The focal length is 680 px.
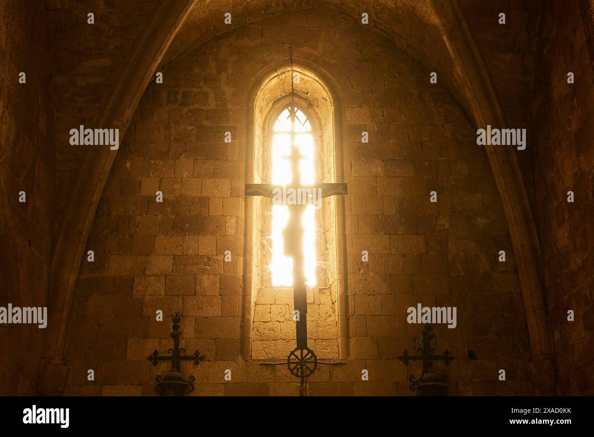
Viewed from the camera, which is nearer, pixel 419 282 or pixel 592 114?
pixel 592 114

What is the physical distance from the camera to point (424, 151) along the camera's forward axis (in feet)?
26.8

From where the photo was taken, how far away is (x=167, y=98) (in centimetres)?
835

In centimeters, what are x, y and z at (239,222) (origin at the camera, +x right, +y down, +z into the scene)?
(-66, 4, 775)

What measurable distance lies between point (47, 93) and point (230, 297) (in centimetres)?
299

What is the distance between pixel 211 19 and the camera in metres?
8.35

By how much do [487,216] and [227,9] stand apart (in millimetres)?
4021

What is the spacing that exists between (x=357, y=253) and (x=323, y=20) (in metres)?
3.16

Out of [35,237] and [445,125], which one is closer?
[35,237]

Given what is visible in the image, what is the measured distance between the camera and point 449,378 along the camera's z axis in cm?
714

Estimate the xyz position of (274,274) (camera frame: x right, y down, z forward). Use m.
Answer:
(-0.27, 0.66, 8.03)

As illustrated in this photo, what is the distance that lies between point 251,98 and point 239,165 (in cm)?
91

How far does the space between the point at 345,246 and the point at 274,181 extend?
139 centimetres

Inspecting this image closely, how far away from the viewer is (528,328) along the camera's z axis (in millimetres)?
7328

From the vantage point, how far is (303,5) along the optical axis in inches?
344

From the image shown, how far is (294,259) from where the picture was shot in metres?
6.50

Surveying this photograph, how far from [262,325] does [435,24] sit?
4008 mm

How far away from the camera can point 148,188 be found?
25.9ft

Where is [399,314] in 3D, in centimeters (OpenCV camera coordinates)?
(113, 105, 745)

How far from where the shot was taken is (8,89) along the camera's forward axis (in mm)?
6277
